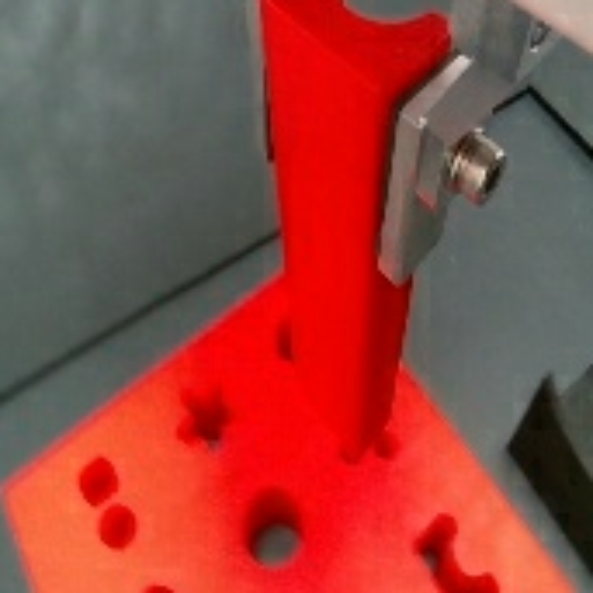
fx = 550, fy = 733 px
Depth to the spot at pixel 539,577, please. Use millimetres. Maybe 291 mm.
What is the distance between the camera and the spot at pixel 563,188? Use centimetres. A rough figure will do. The depth is 49 cm.
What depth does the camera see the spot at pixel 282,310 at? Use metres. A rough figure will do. Approximately 0.37 m.
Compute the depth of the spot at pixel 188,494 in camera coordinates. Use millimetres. Somewhere near 314 mm.
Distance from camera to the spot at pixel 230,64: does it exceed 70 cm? no
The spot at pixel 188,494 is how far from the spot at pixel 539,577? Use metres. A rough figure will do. I'd say 0.20 m.
